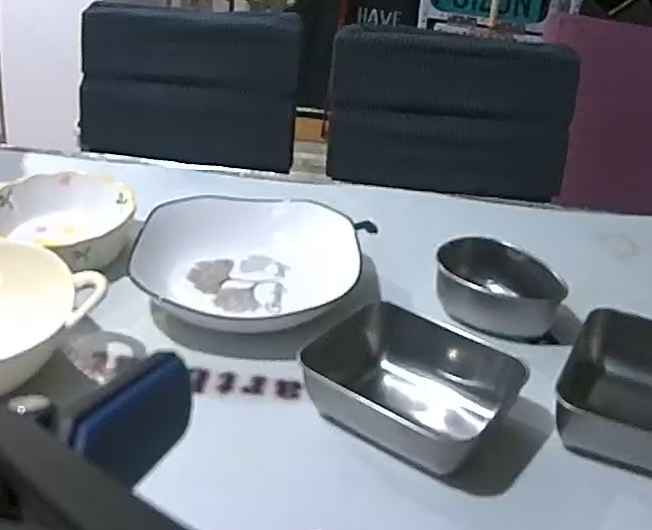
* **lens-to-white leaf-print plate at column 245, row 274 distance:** 611 mm
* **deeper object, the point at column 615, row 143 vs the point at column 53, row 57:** the point at column 53, row 57
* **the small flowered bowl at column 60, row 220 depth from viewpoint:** 668 mm
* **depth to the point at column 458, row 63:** 1045 mm
